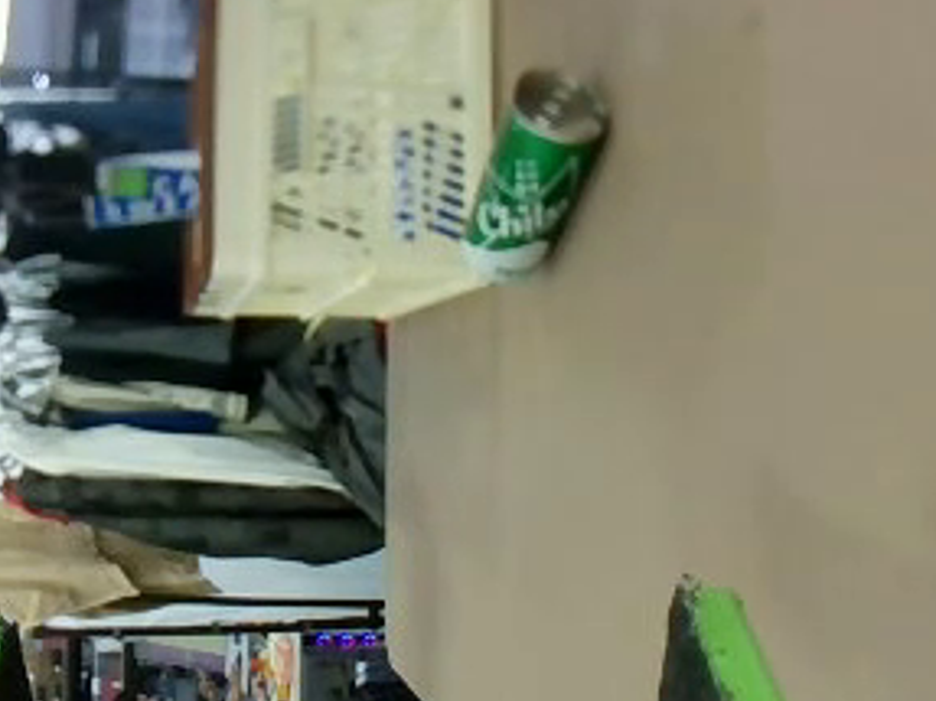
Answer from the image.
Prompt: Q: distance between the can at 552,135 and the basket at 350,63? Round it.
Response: 24 centimeters

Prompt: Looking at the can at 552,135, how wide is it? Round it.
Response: 5 centimeters

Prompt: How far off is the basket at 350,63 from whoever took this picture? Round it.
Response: 81 centimeters

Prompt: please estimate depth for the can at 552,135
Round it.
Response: 61 centimeters

